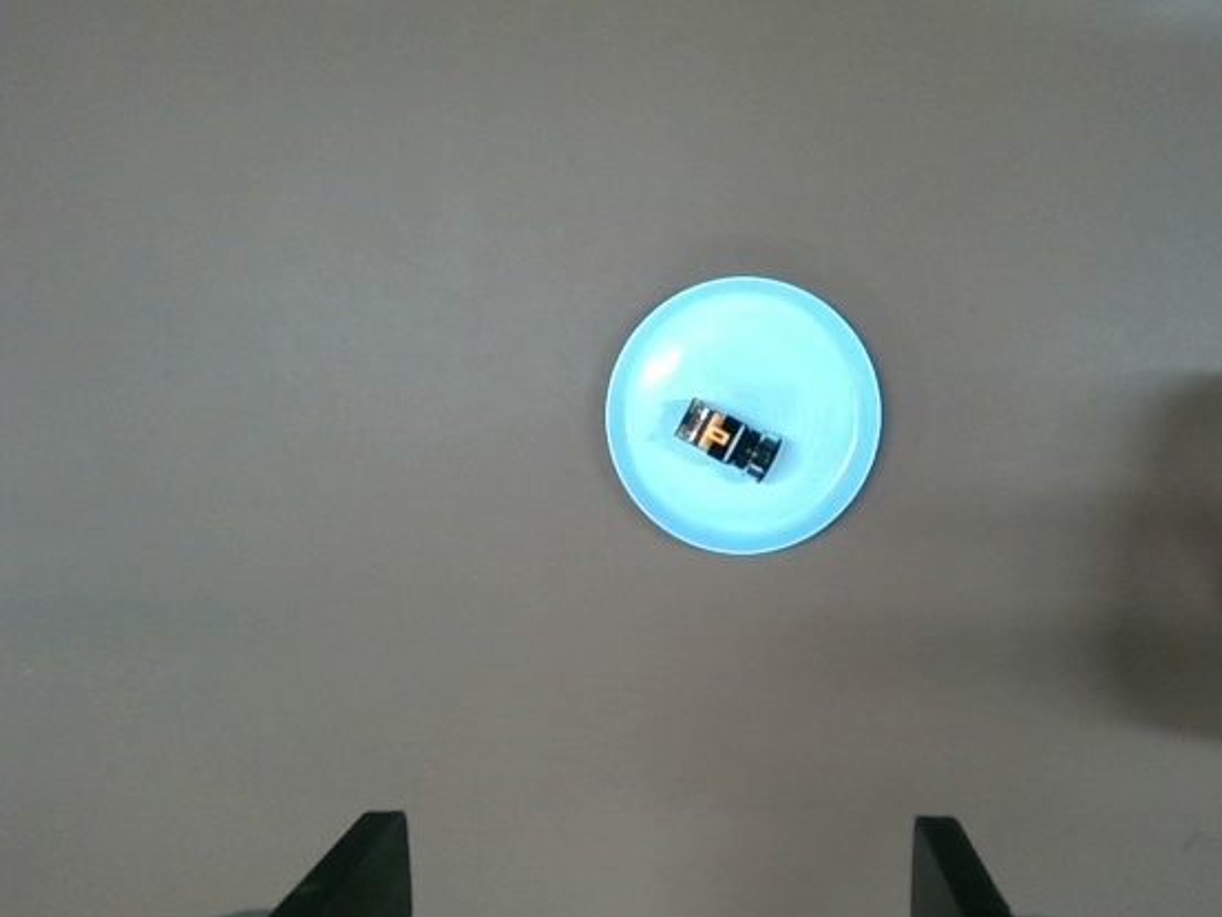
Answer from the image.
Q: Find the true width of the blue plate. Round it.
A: 19 cm
